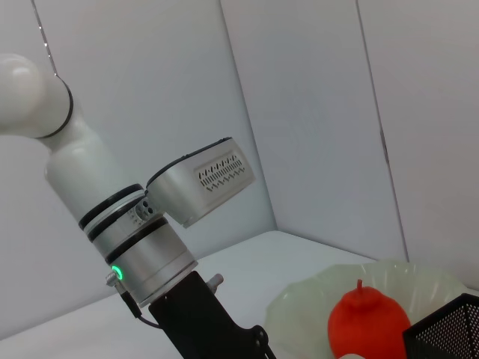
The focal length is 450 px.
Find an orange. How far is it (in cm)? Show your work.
Pixel: (367, 323)
Edges: (328, 318), (408, 318)
Size in the image = 408 - 328 = 80 px
Physical size ≈ 8.1 cm
Distance = focal length × physical size / size in the image = 450 × 8.1 / 80 = 45.6 cm
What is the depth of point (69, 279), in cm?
84.1
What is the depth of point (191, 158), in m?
0.352
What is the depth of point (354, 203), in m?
0.726
